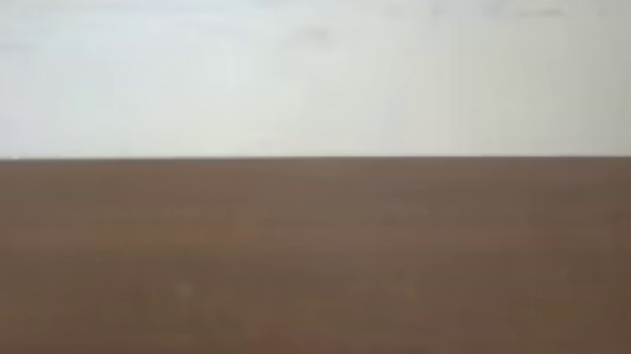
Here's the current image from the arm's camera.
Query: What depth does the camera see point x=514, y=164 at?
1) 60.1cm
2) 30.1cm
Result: 1
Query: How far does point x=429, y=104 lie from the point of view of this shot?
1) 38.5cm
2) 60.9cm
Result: 2
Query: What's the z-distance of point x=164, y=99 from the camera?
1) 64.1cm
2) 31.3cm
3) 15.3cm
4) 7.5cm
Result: 1
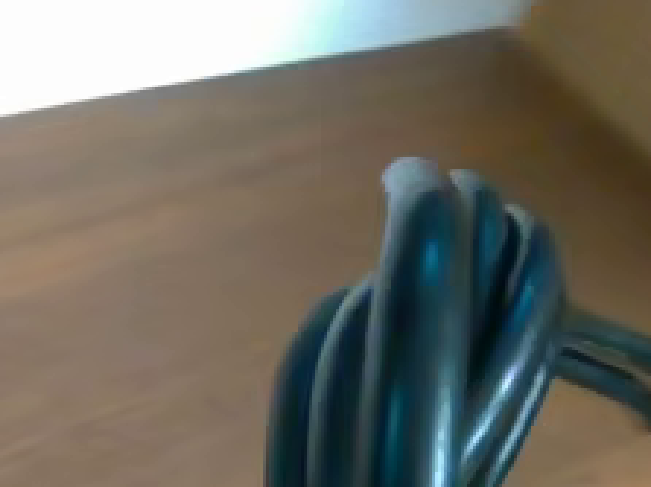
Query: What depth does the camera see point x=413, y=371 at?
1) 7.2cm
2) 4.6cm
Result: 1
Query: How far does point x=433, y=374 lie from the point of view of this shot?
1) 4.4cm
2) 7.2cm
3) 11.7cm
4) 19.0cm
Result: 2
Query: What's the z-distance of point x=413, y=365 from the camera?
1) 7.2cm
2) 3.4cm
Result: 1
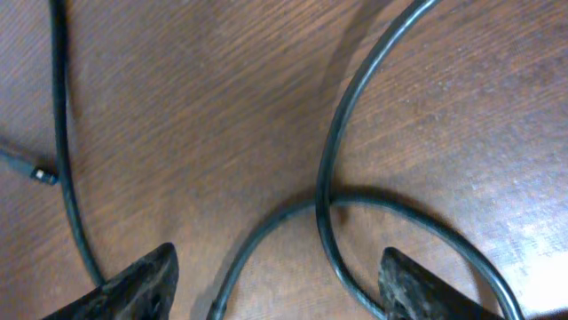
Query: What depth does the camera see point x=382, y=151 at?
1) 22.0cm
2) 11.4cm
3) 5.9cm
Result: 2
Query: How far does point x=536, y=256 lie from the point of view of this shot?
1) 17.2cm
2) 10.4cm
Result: 2
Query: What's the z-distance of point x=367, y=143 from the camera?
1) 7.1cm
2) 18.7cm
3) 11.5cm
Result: 3
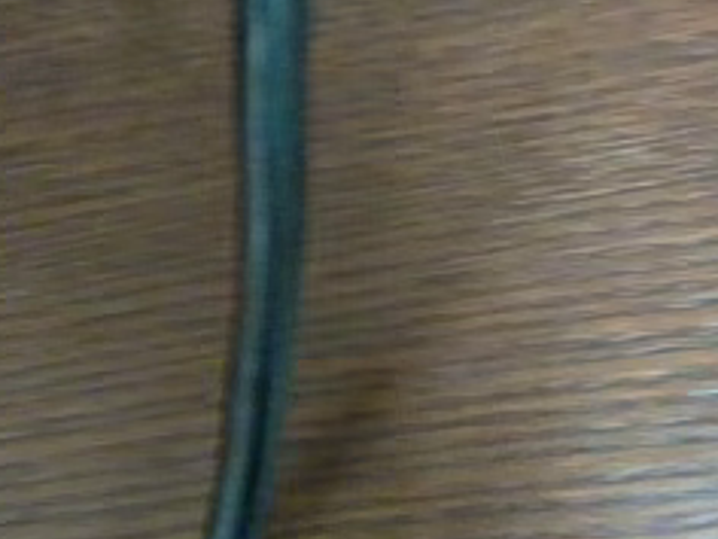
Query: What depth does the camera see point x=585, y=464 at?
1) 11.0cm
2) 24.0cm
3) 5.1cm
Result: 1
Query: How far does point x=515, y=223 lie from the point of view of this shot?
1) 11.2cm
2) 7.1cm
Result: 1
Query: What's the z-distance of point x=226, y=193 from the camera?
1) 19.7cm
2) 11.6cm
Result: 2
